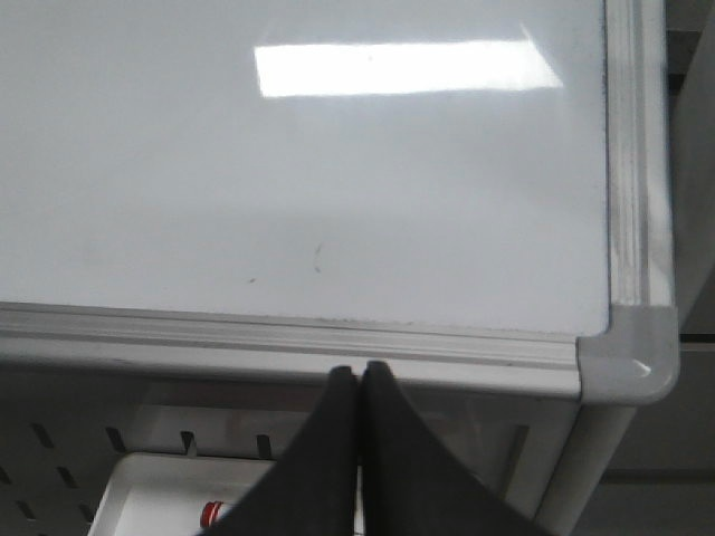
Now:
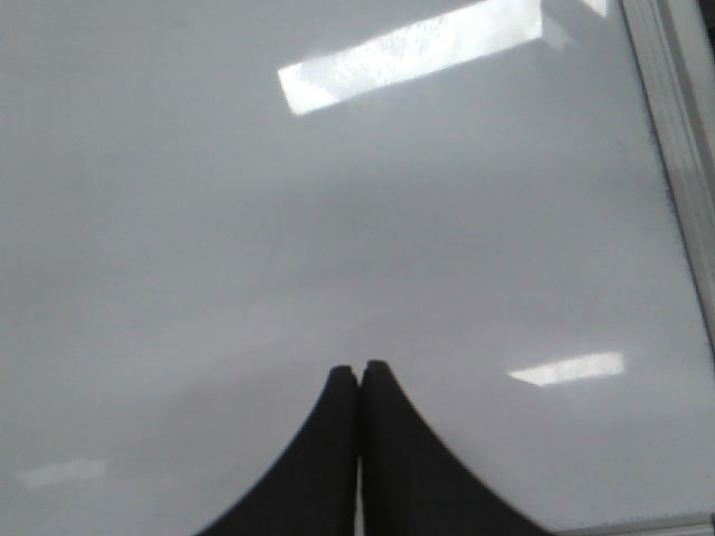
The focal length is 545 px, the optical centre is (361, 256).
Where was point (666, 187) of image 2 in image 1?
[603, 73]
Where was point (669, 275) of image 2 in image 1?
[588, 143]
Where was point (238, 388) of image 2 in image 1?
[189, 159]
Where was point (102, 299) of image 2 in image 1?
[75, 50]
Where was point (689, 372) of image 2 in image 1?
[585, 222]
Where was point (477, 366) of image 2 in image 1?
[413, 185]
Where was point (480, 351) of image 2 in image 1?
[419, 172]
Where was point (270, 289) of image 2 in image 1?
[243, 80]
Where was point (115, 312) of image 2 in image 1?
[85, 64]
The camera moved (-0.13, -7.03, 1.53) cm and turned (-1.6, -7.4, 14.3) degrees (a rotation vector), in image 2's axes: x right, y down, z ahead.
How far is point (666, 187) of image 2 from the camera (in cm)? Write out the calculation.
Same point in image 1: (603, 73)
Lens distortion: small
Corrected for the turn = (603, 73) rotated by (1.6, 7.4, -14.3) degrees = (635, -24)
Shift in y = -24 - 187 = -211 px
Pixels from centre = -24 - 256 = -280 px
Depth = (focal length · move down - pixels from centre · move ahead) / shift = (545 · (-7.03) - (-280) · 1.53) / (-211) = (-3831.35 - (-428.4)) / (-211) = -3402.95 / (-211) = 16.1 cm
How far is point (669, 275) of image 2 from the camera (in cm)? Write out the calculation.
Same point in image 1: (588, 143)
Lens distortion: small
Corrected for the turn = (588, 143) rotated by (1.6, 7.4, -14.3) degrees = (637, 54)
Shift in y = 54 - 275 = -221 px
Pixels from centre = 54 - 256 = -202 px
Depth = (focal length · move down - pixels from centre · move ahead) / shift = (545 · (-7.03) - (-202) · 1.53) / (-221) = (-3831.35 - (-309.06)) / (-221) = -3522.29 / (-221) = 15.9 cm
